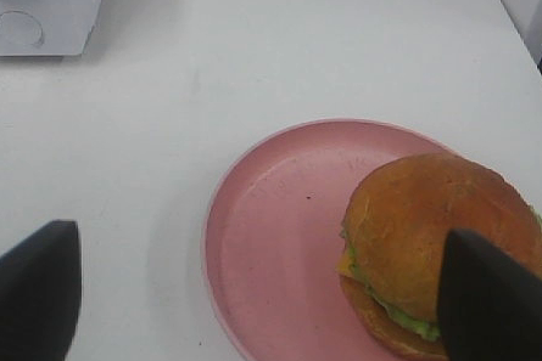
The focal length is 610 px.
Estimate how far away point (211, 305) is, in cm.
37.8
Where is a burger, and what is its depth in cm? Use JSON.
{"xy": [425, 242], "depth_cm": 29.8}
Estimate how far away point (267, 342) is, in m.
0.354
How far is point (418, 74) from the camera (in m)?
0.536
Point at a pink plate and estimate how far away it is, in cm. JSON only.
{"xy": [267, 265], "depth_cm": 39.0}
